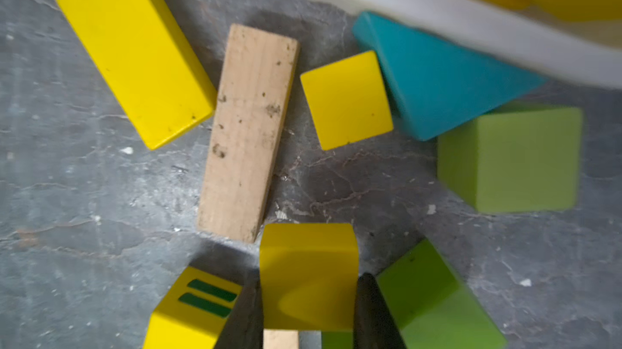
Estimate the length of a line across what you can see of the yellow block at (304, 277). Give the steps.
Real size ≈ 2.9 cm
Opposite edges: (260, 277), (357, 277)
Size in pixels = 357 − 260 = 97 px
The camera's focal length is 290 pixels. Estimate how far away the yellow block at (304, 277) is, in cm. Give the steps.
Depth = focal length × real size ÷ size in pixels = 290 × 2.9 ÷ 97 = 8.7 cm
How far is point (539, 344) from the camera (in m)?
0.133
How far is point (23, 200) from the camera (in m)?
0.133
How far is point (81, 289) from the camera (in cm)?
13.9
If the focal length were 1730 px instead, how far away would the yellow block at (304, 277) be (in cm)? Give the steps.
Depth = focal length × real size ÷ size in pixels = 1730 × 2.9 ÷ 97 = 51.7 cm
